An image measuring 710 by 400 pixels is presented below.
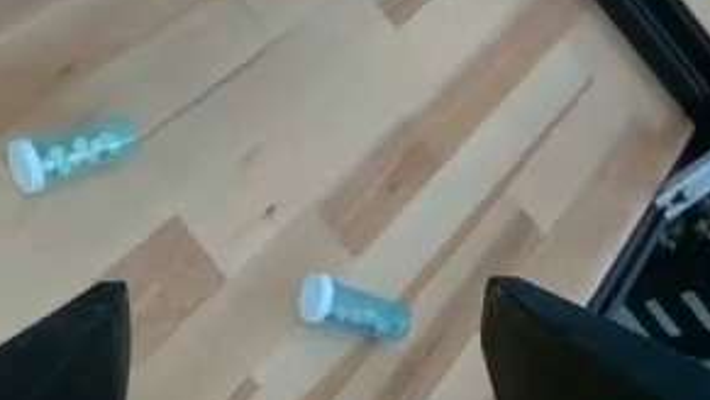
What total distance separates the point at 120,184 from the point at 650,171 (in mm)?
445

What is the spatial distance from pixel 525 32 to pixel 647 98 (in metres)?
0.137

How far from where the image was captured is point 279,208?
18.02 inches

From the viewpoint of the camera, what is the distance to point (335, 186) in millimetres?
486

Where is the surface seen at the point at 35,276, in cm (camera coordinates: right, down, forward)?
(-15.4, 3.7, 36.5)

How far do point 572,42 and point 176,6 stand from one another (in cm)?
35.0

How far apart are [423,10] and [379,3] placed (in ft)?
0.132

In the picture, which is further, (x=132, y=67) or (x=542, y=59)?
(x=542, y=59)

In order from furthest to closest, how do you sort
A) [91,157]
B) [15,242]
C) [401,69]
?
[401,69], [91,157], [15,242]

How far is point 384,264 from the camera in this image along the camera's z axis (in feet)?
1.603

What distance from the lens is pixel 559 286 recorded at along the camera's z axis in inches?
22.42

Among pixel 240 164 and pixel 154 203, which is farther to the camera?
pixel 240 164

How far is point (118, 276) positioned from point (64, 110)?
0.093 m

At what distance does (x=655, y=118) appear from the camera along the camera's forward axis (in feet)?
2.295

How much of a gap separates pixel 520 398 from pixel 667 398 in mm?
26

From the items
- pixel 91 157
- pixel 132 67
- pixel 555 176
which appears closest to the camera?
pixel 91 157

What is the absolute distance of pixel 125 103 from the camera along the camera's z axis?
42.1 centimetres

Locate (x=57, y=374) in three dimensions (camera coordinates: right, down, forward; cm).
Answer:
(-2.8, 1.7, 7.3)

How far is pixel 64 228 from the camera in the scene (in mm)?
381

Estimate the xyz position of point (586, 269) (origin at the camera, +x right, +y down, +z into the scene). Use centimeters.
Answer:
(16.0, 4.9, 59.1)

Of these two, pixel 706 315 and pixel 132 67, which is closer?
pixel 132 67

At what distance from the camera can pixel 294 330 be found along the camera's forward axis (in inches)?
17.27

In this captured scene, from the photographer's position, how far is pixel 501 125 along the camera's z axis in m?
0.590
